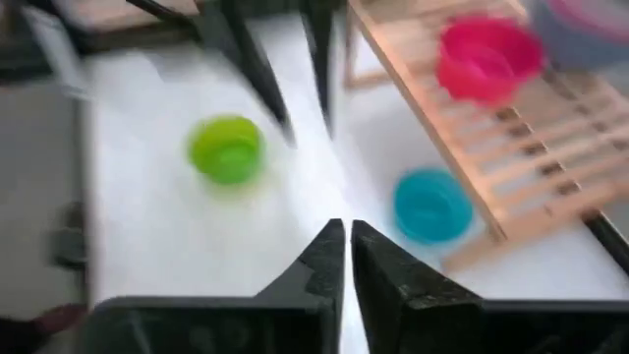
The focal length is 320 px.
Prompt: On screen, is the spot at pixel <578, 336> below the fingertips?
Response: Yes.

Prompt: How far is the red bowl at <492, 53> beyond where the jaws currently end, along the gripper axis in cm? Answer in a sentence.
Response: Counting only the direction the gripper points, the red bowl at <492, 53> is ahead of the jaw tips by 33.9 centimetres.

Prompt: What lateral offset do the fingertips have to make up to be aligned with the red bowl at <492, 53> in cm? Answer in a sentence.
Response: The lateral offset of the red bowl at <492, 53> from the gripper fingertips is 20.9 centimetres to the right.

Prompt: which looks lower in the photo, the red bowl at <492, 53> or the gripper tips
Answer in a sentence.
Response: The gripper tips are lower in the photo.

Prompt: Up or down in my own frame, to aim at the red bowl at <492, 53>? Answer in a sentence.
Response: Pointing the TCP at the red bowl at <492, 53> means moving it in the image up.

